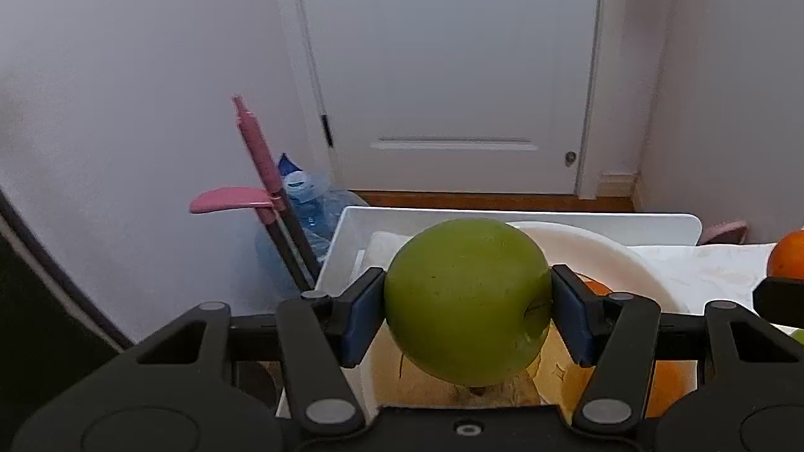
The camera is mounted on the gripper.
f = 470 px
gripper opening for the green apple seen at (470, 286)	1.9 inches.
